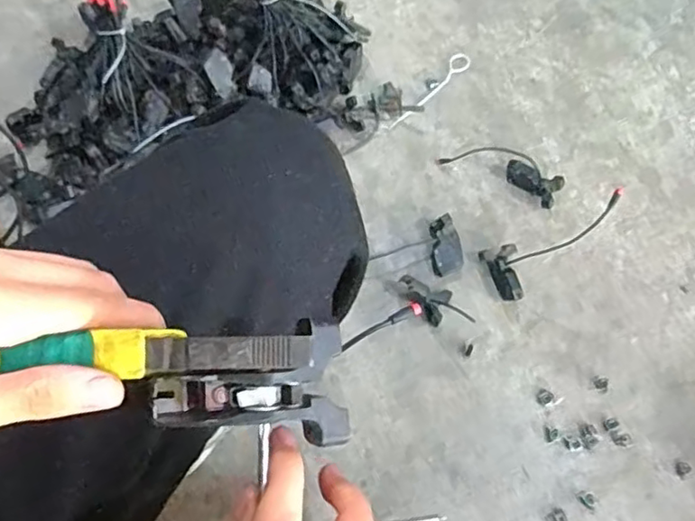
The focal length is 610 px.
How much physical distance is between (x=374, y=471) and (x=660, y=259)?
0.495 meters

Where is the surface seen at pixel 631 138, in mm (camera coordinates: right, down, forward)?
(427, -184, 923)

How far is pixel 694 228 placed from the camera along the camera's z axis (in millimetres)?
881

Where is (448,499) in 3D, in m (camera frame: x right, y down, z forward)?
(0.122, 0.290, 0.743)

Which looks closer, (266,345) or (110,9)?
(266,345)

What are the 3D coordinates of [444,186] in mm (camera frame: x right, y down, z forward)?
(141, -108, 893)

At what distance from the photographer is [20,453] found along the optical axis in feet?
1.136

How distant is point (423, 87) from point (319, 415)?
787 millimetres

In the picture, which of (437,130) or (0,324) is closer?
(0,324)

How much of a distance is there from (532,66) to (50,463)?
2.884ft

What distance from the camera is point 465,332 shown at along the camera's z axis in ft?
2.662

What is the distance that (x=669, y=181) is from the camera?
903 millimetres

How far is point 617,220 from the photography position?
874 millimetres

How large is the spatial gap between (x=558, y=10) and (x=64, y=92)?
777mm

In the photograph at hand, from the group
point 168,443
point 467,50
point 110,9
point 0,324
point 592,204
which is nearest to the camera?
point 0,324

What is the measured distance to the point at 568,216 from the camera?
0.875 meters

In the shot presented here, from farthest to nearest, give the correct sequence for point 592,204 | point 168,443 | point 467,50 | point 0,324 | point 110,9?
point 467,50
point 592,204
point 110,9
point 168,443
point 0,324

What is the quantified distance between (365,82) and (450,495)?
0.594 metres

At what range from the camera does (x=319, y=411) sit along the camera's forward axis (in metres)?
0.238

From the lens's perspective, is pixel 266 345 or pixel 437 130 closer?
pixel 266 345

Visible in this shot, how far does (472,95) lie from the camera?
942mm

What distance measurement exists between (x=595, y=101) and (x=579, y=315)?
1.137ft

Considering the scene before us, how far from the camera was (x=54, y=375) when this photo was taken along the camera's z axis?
0.727ft
